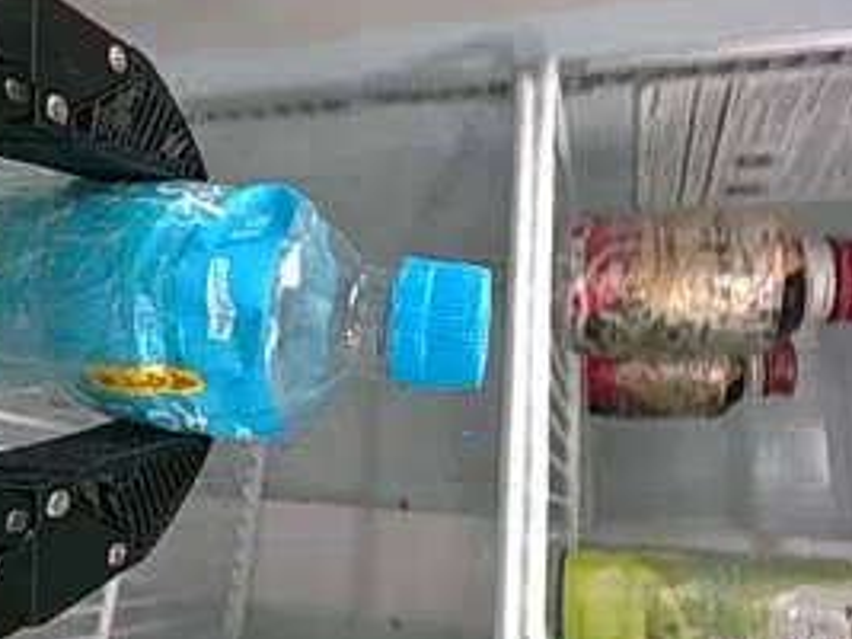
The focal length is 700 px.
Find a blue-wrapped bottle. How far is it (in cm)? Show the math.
Location: (177, 301)
Opposite edges: (162, 425), (181, 183)
Apparent size = sqrt((181 - 162)^2 + (425 - 183)^2) = 243 px
True size: about 5.7 cm
Depth = focal length * true size / apparent size = 700 * 5.7 / 243 = 16.4 cm
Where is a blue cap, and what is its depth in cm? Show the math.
Location: (441, 295)
Opposite edges: (436, 386), (445, 262)
Apparent size = sqrt((445 - 436)^2 + (386 - 262)^2) = 124 px
True size: about 3.1 cm
Depth = focal length * true size / apparent size = 700 * 3.1 / 124 = 17.5 cm
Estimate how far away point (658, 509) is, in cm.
53.7
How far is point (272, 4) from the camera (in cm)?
28.6
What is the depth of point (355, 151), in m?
0.39
